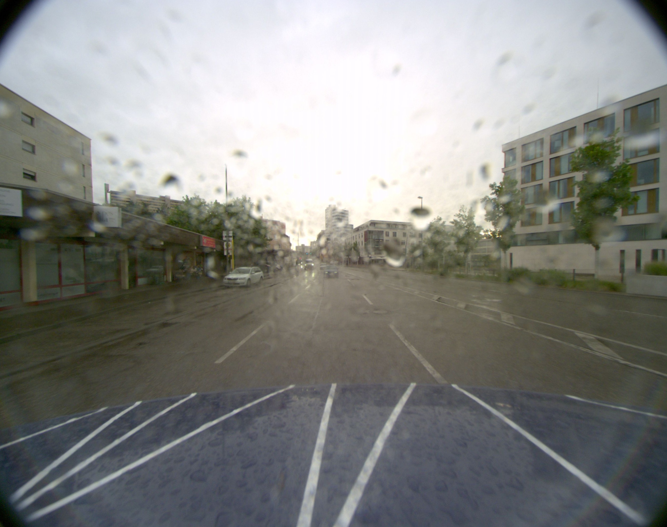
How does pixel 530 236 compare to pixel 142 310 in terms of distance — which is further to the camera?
pixel 530 236

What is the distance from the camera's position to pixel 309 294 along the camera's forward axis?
13159 millimetres

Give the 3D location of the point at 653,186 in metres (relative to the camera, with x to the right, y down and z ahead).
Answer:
(35.14, -8.79, 25.80)

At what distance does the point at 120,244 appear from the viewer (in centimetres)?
1378

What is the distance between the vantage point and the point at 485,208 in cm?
1700

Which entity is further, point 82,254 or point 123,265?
point 123,265

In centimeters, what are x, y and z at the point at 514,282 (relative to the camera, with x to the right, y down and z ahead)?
(1183, 106, 1540)

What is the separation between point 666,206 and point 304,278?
3993 centimetres

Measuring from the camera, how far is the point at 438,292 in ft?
41.1

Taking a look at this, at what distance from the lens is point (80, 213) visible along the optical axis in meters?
8.70

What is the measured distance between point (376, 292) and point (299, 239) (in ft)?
134

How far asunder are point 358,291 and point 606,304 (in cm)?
984

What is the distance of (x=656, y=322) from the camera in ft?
19.2

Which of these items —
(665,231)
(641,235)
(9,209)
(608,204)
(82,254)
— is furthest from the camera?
(665,231)

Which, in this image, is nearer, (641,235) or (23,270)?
(23,270)

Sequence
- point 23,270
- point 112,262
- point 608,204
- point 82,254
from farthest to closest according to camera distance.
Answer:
point 112,262 → point 82,254 → point 608,204 → point 23,270

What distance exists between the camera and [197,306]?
9.98 metres

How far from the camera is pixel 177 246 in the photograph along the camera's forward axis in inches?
744

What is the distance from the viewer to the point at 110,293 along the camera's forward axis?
1292cm

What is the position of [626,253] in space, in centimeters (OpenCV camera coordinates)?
(3448, -147, 2766)

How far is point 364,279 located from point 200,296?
1426 centimetres

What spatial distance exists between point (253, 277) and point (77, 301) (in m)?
9.13

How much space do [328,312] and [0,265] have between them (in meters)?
11.5
